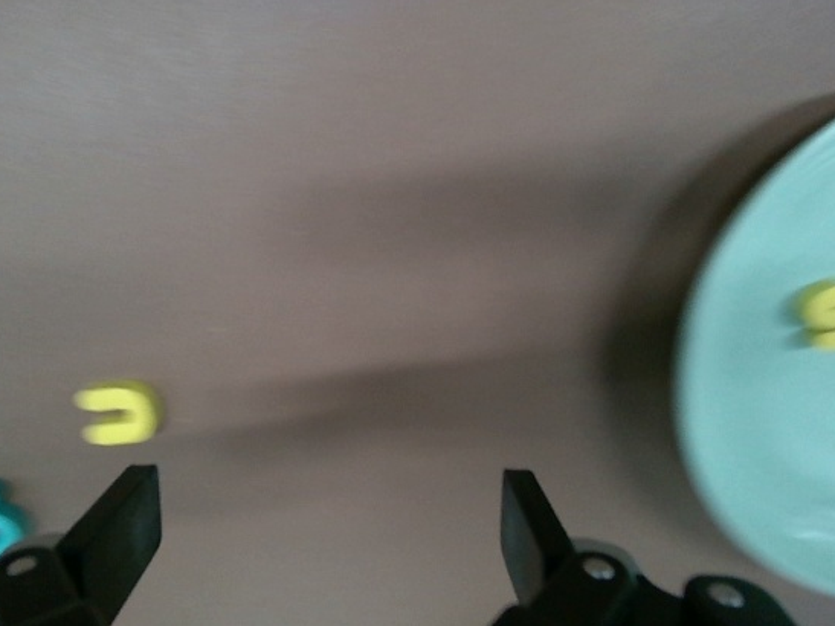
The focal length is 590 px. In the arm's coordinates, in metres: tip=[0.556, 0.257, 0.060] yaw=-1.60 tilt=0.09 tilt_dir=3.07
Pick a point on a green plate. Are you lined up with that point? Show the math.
Green plate: pixel (782, 495)
Where the gripper would land: (345, 386)
Gap right in the image: about 0.173 m
Gap up in the image: about -0.046 m
Image right, in the arm's axes = (cos(yaw), sin(yaw)) = (cos(-1.60), sin(-1.60)) = (-0.029, -1.000)
Image up, in the arm's axes = (-sin(yaw), cos(yaw)) = (1.000, -0.029)
Move = gap right * image right + gap up * image up = 0.173 * (-0.029, -1.000) + (-0.046) * (1.000, -0.029) = (-0.051, -0.172) m
Target = tip + move = (0.556, 0.257) + (-0.051, -0.172) = (0.505, 0.085) m
Length of the move = sqrt((-0.051)^2 + (-0.172)^2) = 0.179 m
Lined up (within 0.02 m)? 0.179 >= 0.02, so no
